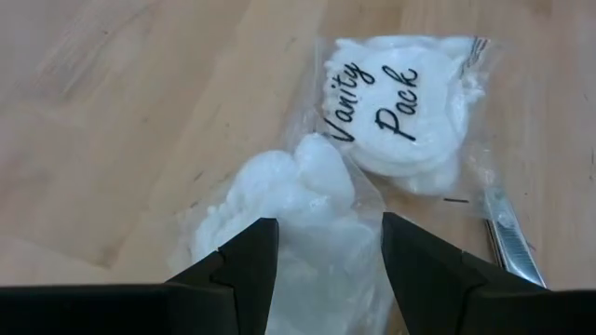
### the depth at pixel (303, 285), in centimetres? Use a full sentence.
Seen from the camera, pixel (303, 285) lies at a depth of 12.9 cm.

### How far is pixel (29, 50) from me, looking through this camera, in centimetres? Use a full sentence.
Pixel (29, 50) has a depth from the camera of 18.0 cm.

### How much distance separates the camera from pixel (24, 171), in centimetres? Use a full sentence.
The depth of pixel (24, 171) is 15.3 cm.

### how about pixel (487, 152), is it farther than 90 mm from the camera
yes

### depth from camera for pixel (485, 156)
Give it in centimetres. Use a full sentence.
Pixel (485, 156) lies at roughly 17.2 cm from the camera.

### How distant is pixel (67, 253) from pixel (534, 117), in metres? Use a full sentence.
distance from pixel (534, 117) to pixel (67, 253) is roughly 0.267 m

